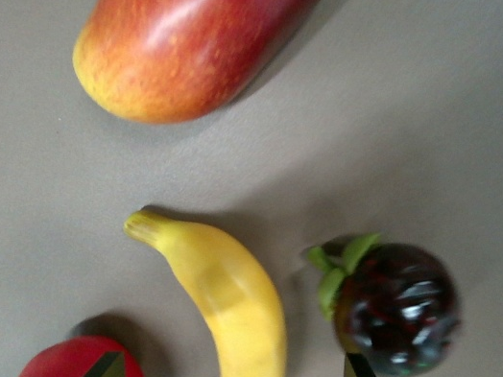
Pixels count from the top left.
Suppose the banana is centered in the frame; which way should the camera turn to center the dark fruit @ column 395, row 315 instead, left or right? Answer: right
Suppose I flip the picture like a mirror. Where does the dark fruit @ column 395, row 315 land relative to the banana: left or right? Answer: left
